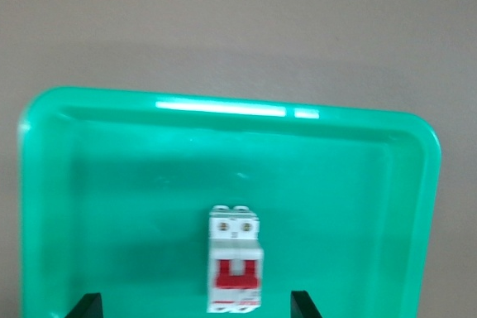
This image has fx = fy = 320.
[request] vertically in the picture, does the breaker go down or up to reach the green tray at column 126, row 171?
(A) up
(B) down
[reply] (A)
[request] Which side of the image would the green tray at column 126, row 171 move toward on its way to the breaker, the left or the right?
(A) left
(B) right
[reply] (B)
